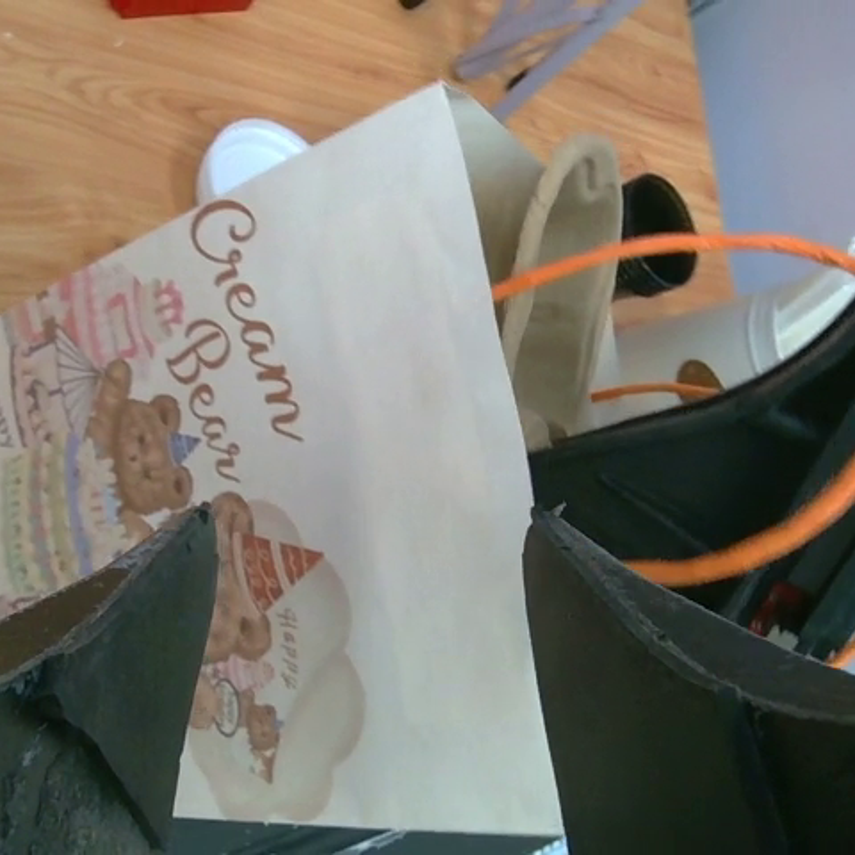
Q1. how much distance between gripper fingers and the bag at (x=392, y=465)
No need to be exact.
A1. 3 inches

